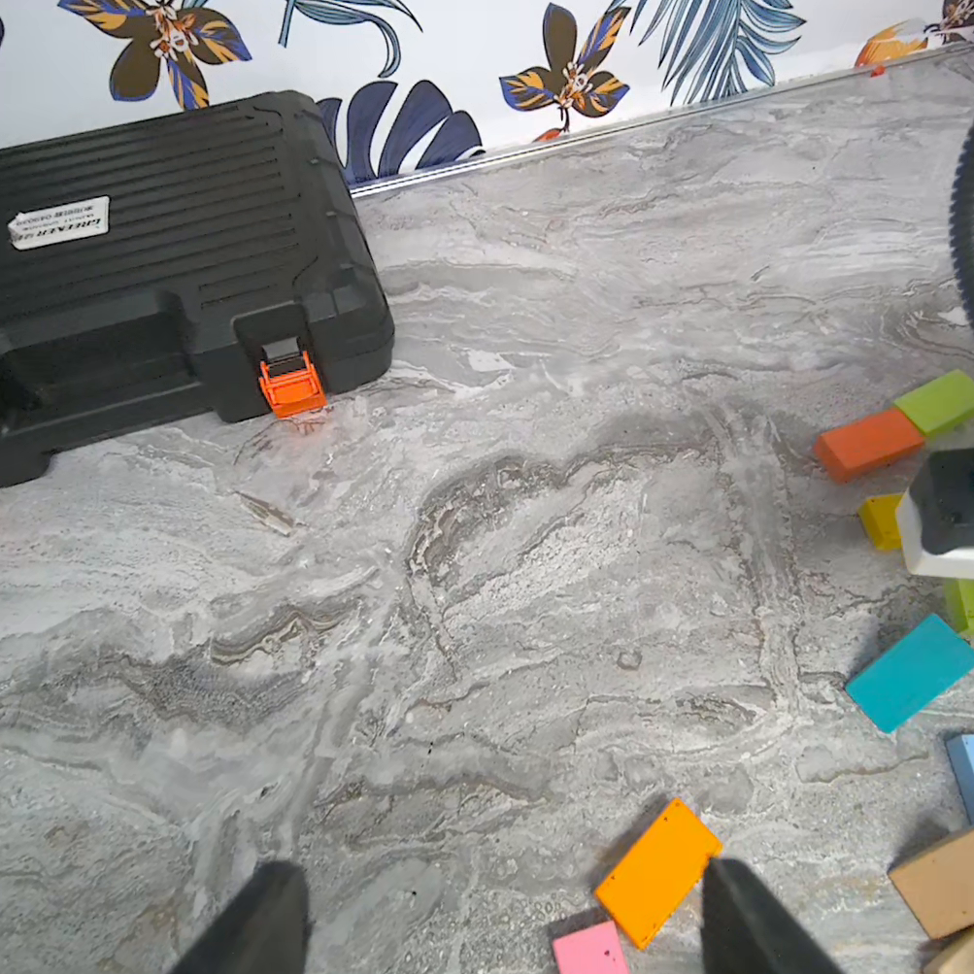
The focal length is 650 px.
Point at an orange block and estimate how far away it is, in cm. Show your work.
Location: (657, 874)
Opposite edges: (616, 924), (702, 823)
Size in the image = sqrt((702 - 616)**2 + (924 - 823)**2) = 133 px
Real size ~ 5.8 cm
Depth = focal length * real size / size in the image = 650 * 5.8 / 133 = 28.3 cm
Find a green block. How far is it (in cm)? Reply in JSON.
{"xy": [949, 401], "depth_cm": 43.0}
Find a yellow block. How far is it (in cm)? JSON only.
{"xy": [878, 510], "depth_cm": 39.2}
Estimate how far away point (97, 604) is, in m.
0.391
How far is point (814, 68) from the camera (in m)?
0.696
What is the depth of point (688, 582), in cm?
38.6
